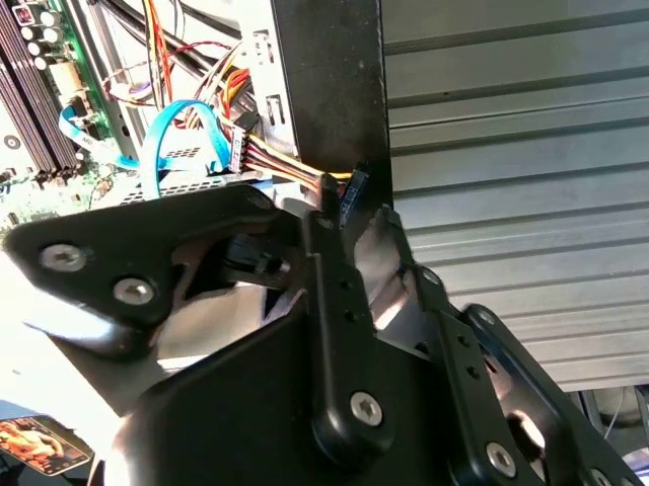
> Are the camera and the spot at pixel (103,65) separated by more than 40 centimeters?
No
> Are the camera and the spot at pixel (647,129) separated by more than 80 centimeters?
No
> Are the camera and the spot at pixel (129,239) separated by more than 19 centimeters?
No
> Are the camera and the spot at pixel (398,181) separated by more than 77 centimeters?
No
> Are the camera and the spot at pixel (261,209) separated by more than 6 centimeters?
Yes
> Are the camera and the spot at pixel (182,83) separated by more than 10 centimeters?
Yes
